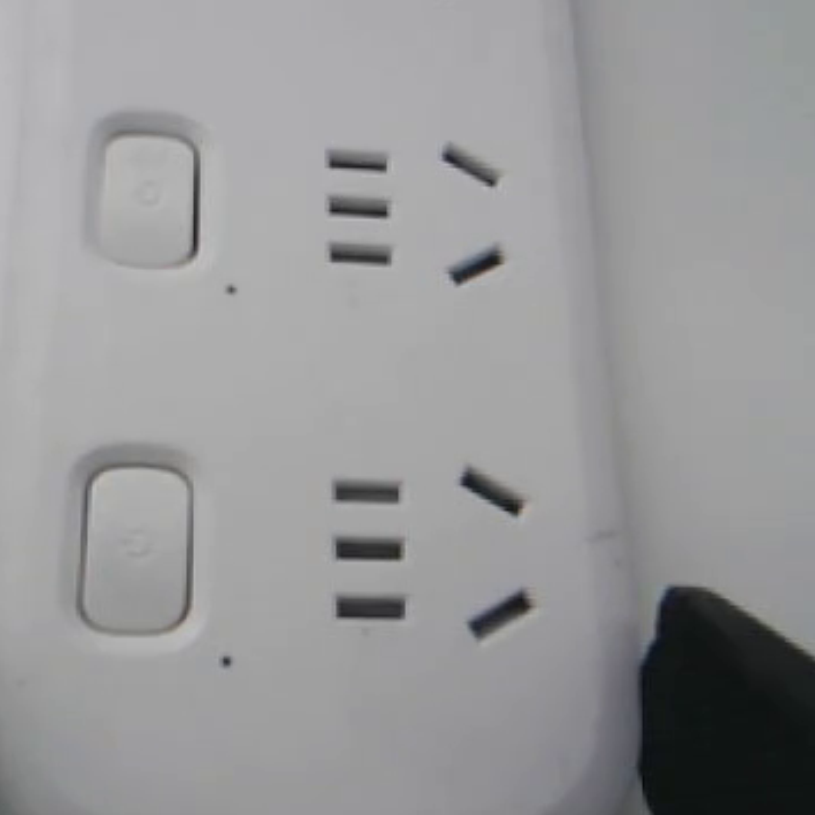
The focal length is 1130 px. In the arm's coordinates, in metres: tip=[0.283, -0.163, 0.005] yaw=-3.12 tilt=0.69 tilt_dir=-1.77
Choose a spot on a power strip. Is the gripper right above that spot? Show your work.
Power strip: at (309, 615)
Spot straight below the gripper: (317, 722)
Gap right in the picture ≈ -0.002 m
Gap up in the picture ≈ 0.010 m
Picture right, in the arm's axes = (cos(yaw), sin(yaw)) = (cos(-3.12), sin(-3.12)) = (-1.000, -0.022)
Picture up, in the arm's axes = (-sin(yaw), cos(yaw)) = (0.022, -1.000)
Move = gap right · picture right + gap up · picture up = -0.002 · (-1.000, -0.022) + 0.010 · (0.022, -1.000) = (0.002, -0.010) m
Goal = tip + move = (0.283, -0.163) + (0.002, -0.010) = (0.285, -0.173) m
Distance to move = √(0.002² + (-0.010)²) = 0.010 m
Lined up (within 0.02 m)? 0.010 < 0.02, so yes
